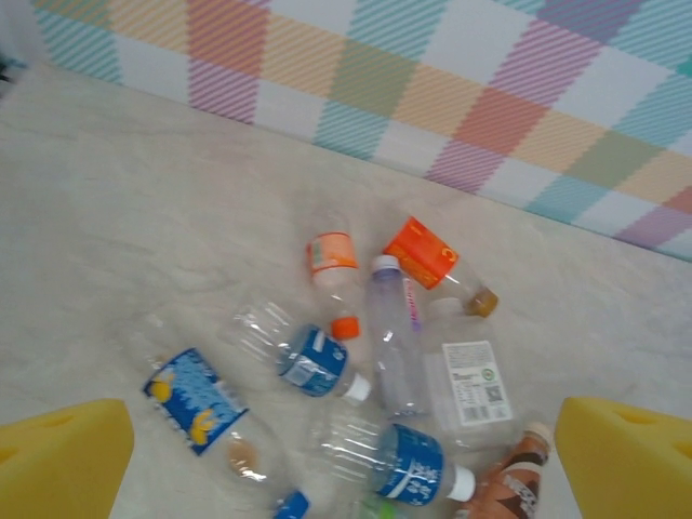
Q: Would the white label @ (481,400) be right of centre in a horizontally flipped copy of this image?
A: no
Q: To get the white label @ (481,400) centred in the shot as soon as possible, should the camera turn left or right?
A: right
